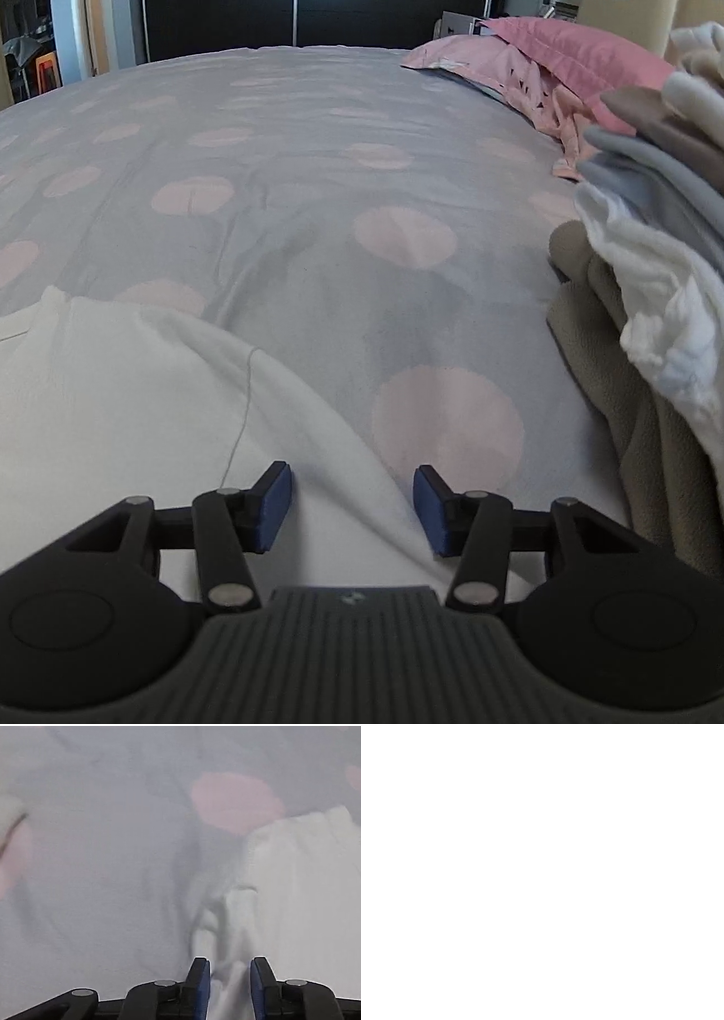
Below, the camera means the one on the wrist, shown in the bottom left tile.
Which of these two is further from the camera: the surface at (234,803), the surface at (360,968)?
the surface at (234,803)
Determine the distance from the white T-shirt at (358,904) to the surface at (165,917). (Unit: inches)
5.2 in
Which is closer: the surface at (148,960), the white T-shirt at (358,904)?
the surface at (148,960)
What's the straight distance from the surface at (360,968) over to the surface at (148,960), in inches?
4.9 in
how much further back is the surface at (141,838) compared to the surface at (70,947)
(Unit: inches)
2.0 in
